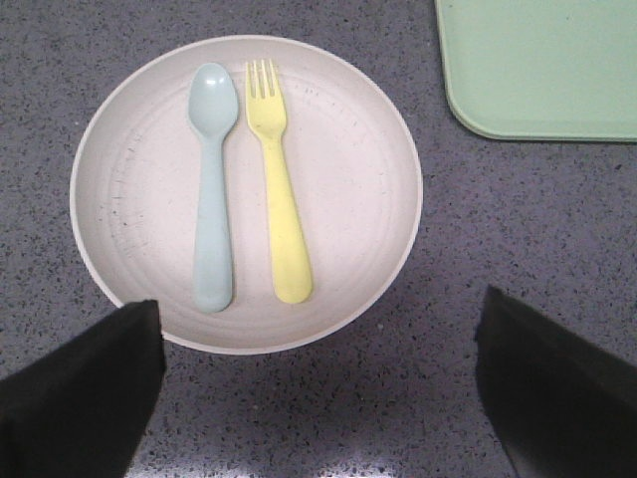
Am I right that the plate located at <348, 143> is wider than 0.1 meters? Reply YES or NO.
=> YES.
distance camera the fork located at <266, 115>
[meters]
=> About 0.320 meters.
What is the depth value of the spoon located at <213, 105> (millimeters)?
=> About 316 millimeters.
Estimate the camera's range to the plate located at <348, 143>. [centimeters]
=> About 32.1 centimeters.
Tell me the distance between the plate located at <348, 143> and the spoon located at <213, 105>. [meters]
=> About 0.091 meters.
